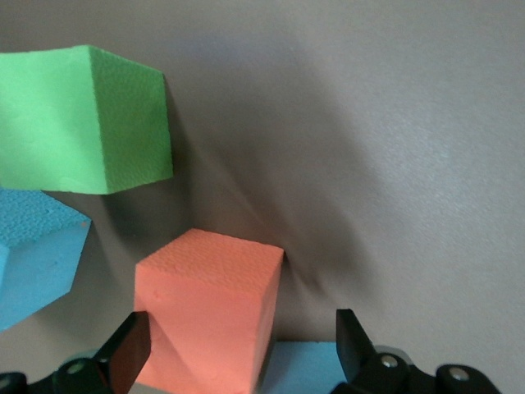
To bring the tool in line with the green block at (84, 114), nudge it left.
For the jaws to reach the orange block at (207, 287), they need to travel 14 millimeters left, 26 millimeters up and 28 millimeters back.
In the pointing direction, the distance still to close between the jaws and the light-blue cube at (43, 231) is 17 millimeters.
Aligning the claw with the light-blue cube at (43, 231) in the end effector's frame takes 112 millimeters left and 40 millimeters up.
